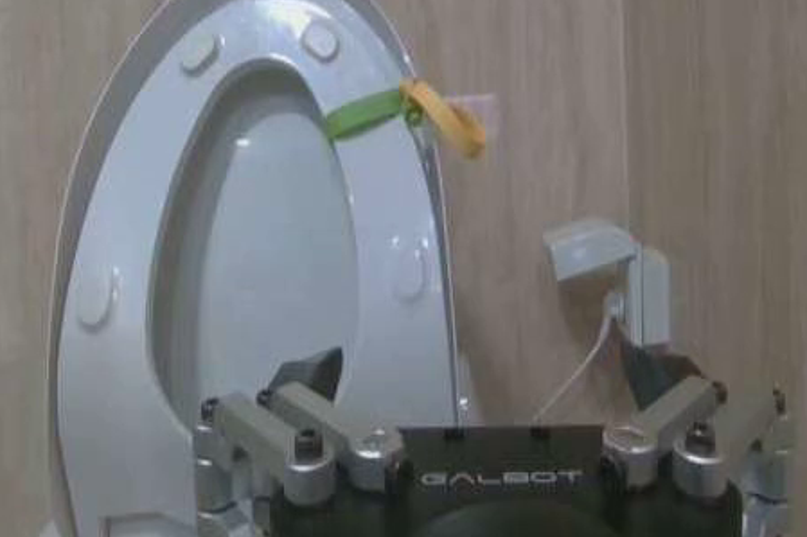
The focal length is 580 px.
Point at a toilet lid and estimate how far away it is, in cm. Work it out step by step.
Position in the image: (234, 245)
Endpoints: (56, 266), (444, 235)
Span in the image = √((444 - 56)² + (266 - 235)²) = 389 px
Real span ≈ 38.3 cm
Depth = focal length × real span / span in the image = 580 × 38.3 / 389 = 57.1 cm
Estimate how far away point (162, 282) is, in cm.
58.0
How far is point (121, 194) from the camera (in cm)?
58.2
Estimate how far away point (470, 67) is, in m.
0.909
